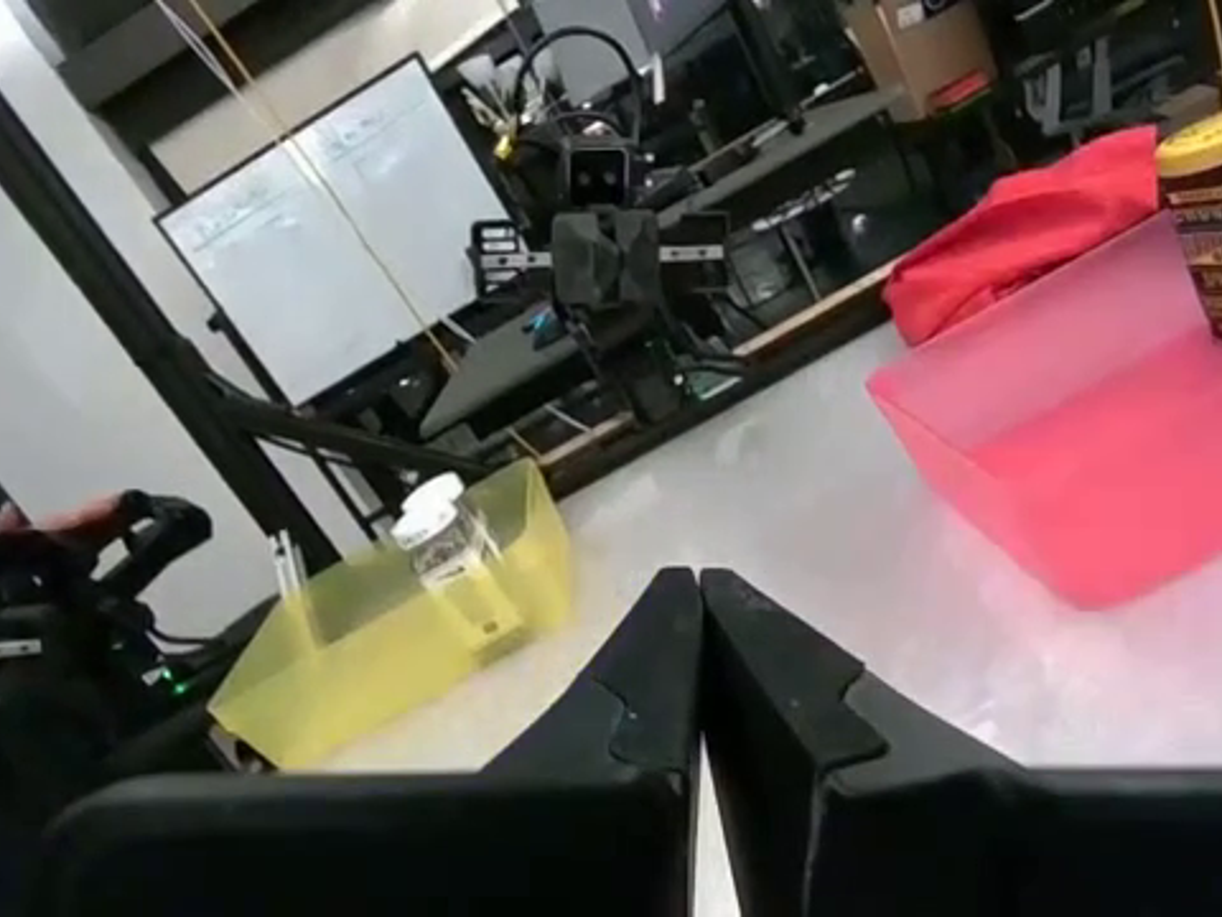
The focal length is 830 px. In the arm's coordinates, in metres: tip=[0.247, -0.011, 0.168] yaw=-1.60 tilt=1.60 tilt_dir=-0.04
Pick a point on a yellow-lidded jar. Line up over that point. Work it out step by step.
Yellow-lidded jar: at (1202, 192)
Spot straight below the gripper: below the picture
Gap right in the picture ≈ 0.254 m
Gap up in the picture ≈ 0.314 m
Picture right, in the arm's axes = (cos(yaw), sin(yaw)) = (cos(-1.60), sin(-1.60)) = (-0.029, -1.000)
Picture up, in the arm's axes = (-sin(yaw), cos(yaw)) = (1.000, -0.029)
Move = gap right * picture right + gap up * picture up = 0.254 * (-0.029, -1.000) + 0.314 * (1.000, -0.029) = (0.307, -0.263) m
New position = tip + move = (0.247, -0.011) + (0.307, -0.263) = (0.554, -0.274) m
Length of the move = sqrt(0.307^2 + (-0.263)^2) = 0.404 m
Already lined up (within 0.02 m)? 0.404 >= 0.02, so no
